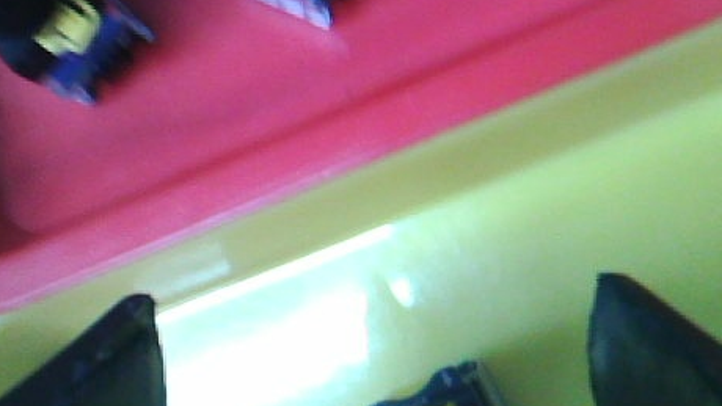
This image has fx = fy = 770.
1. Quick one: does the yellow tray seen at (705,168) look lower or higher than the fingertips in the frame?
higher
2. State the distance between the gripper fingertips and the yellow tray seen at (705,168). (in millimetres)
129 mm
